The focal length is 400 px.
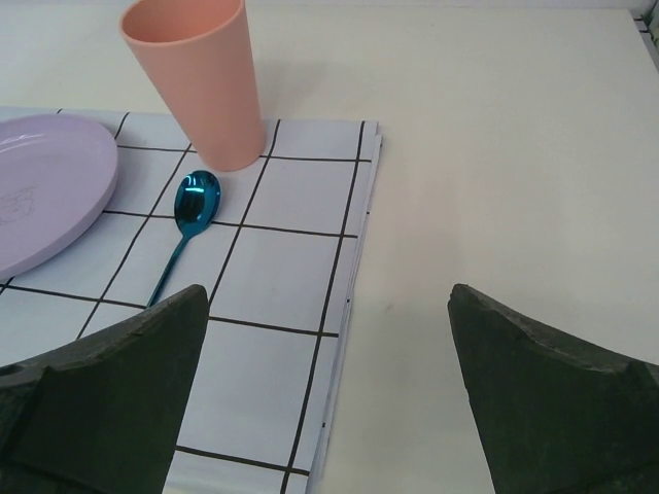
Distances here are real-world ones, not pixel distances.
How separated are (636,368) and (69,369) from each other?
106mm

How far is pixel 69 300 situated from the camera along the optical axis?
296 millimetres

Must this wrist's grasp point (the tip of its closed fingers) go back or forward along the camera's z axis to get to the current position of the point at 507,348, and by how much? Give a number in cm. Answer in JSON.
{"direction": "back", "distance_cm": 4.8}

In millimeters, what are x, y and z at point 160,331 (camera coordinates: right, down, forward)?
(-46, 23, 106)

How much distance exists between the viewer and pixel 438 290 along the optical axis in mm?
279

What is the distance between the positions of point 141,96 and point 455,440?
0.460 metres

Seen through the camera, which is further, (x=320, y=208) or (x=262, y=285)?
(x=320, y=208)

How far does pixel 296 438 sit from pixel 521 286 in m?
0.178

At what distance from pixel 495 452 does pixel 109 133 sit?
0.398 meters

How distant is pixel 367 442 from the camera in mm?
226

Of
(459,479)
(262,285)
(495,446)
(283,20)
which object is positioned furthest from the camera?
(283,20)

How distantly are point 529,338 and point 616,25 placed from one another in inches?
21.76

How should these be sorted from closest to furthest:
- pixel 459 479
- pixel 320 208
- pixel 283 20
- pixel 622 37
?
pixel 459 479 → pixel 320 208 → pixel 622 37 → pixel 283 20

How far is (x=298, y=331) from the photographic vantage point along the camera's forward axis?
10.56 inches

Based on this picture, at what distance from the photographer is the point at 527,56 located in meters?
0.445

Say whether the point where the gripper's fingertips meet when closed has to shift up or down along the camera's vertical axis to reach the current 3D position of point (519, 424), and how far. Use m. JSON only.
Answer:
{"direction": "down", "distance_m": 0.025}

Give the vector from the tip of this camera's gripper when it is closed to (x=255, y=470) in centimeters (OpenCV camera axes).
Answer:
(-4.1, 10.7, 7.1)

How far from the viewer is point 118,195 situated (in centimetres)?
35.8

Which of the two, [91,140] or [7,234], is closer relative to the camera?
[7,234]

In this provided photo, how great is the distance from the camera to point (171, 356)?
0.114 m

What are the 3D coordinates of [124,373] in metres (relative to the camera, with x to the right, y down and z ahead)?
(-0.046, 0.028, 0.088)

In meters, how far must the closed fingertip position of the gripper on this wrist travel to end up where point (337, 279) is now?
0.141

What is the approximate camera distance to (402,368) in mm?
249

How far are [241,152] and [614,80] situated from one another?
383 millimetres

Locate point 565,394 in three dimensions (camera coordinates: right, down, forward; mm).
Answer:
(45, 28, 76)

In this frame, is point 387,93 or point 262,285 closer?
point 262,285

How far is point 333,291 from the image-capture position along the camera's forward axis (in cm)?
28.4
